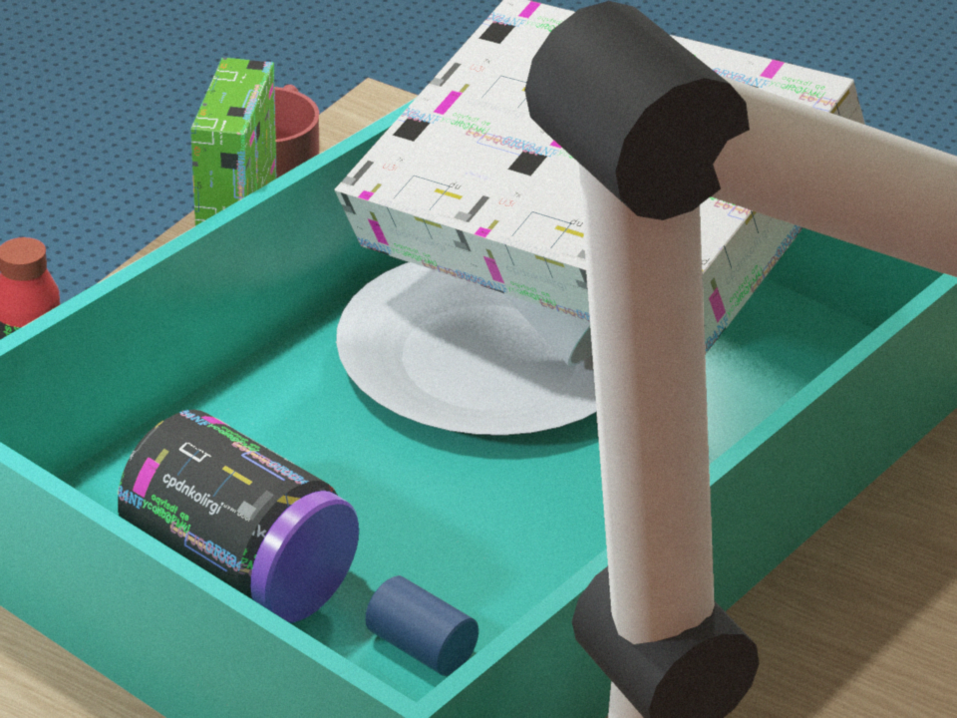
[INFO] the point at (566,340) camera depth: 1.7m
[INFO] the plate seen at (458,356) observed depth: 1.7m
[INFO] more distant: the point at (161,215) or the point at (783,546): the point at (161,215)
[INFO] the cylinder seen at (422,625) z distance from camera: 1.4m
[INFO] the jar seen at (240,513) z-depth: 1.5m
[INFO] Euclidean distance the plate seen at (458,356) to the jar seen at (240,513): 0.3m
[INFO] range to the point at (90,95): 3.4m
